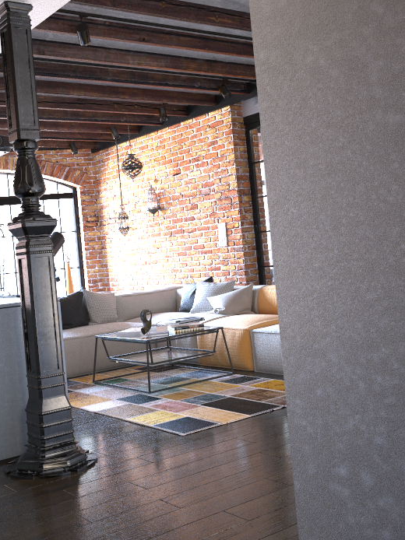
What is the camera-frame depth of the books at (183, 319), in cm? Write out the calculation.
Opposite edges: (166, 321), (204, 318)
True span across the line of sight ≈ 30.5 cm
Span in pixels = √((204 - 166)² + (321 - 318)²) = 38 px
Focal length ≈ 690 px
Distance = focal length × true span / span in pixels = 690 × 30.5 / 38 = 553.8 cm
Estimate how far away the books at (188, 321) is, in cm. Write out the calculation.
Opposite edges: (168, 321), (203, 320)
True span across the line of sight ≈ 28.7 cm
Span in pixels = √((203 - 168)² + (321 - 320)²) = 35 px
Distance = focal length × true span / span in pixels = 690 × 28.7 / 35 = 565.8 cm
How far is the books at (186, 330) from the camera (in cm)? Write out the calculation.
Opposite edges: (168, 331), (204, 328)
True span across the line of sight ≈ 29.5 cm
Span in pixels = √((204 - 168)² + (331 - 328)²) = 36 px
Distance = focal length × true span / span in pixels = 690 × 29.5 / 36 = 565.4 cm
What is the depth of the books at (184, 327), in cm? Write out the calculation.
Opposite edges: (168, 329), (204, 327)
True span across the line of sight ≈ 28.7 cm
Span in pixels = √((204 - 168)² + (329 - 327)²) = 36 px
Distance = focal length × true span / span in pixels = 690 × 28.7 / 36 = 550.1 cm
